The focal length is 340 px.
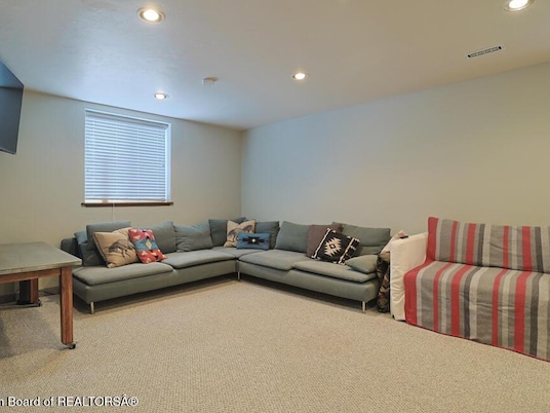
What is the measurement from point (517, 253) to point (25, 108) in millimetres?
5253

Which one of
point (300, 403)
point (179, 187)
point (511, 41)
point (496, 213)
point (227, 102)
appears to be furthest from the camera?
point (179, 187)

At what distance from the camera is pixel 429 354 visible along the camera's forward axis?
255 centimetres

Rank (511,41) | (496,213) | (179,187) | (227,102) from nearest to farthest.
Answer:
(511,41) < (496,213) < (227,102) < (179,187)

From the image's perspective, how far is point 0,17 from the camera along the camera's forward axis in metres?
2.18

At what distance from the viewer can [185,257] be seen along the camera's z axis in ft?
13.6

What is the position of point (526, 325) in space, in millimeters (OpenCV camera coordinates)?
(1856, 874, 2581)

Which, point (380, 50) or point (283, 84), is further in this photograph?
point (283, 84)

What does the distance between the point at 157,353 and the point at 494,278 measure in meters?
2.76

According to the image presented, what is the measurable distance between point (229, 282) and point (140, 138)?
7.97ft

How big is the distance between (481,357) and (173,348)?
2.28 metres

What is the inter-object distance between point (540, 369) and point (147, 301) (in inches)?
137

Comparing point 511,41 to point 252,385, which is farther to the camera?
point 511,41

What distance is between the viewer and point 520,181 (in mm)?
3354

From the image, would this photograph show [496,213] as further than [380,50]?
Yes

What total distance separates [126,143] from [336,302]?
3487 mm

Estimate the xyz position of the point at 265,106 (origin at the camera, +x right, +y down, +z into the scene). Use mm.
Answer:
(-135, -1334, 4449)

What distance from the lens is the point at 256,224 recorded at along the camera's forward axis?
17.2ft

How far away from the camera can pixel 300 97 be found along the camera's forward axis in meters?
4.08

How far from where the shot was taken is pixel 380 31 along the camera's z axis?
2.50m

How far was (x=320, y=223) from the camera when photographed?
4.91 metres

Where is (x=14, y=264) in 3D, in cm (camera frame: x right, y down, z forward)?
(-185, 41, 231)

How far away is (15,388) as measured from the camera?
78.1 inches
